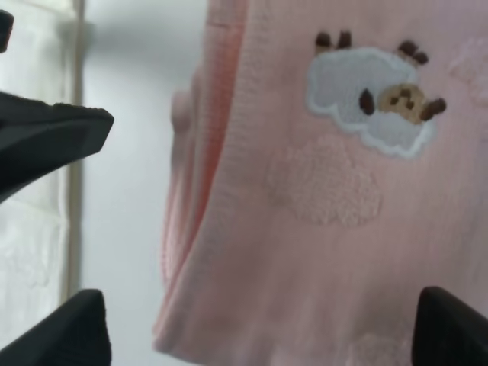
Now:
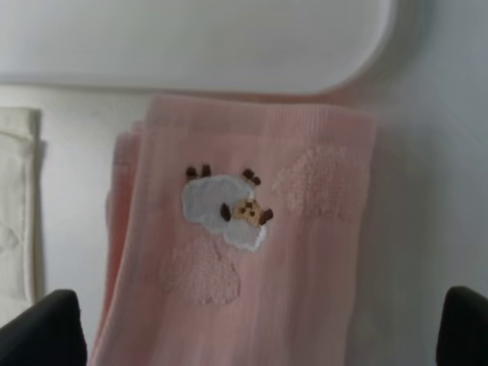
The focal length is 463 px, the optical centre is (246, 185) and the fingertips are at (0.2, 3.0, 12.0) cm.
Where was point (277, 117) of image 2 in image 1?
out of view
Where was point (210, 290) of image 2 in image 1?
[337, 206]
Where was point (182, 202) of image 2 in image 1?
[307, 83]
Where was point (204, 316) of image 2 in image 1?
[325, 238]
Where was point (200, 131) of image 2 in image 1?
out of view
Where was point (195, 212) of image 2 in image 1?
[324, 99]
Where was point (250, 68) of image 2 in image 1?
out of view
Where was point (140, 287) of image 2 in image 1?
[242, 193]
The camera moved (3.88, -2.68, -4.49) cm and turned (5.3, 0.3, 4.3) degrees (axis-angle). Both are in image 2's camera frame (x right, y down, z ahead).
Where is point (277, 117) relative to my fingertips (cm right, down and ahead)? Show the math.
Same point in image 1: out of view, so can't triangulate
Estimated depth ~ 17.6 cm
Right of the camera = (x - centre x) * depth / focal length = (277 - 246) * 17.6 / 463 = 1.2 cm
Down from the camera = (y - centre y) * depth / focal length = (117 - 185) * 17.6 / 463 = -2.6 cm
Offset = (right, down, depth) - fingertips = (1.2, -2.6, 17.6) - (0.2, 3.0, 12.0) = (1.0, -5.6, 5.6) cm
Between the fingers? no
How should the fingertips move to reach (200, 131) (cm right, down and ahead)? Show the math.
Same point in image 1: out of view, so can't triangulate
Estimated depth ~ 18.5 cm
Right of the camera = (x - centre x) * depth / focal length = (200 - 246) * 18.5 / 463 = -1.8 cm
Down from the camera = (y - centre y) * depth / focal length = (131 - 185) * 18.5 / 463 = -2.2 cm
Offset = (right, down, depth) - fingertips = (-1.8, -2.2, 18.5) - (0.2, 3.0, 12.0) = (-2.0, -5.2, 6.5) cm
Between the fingers? no
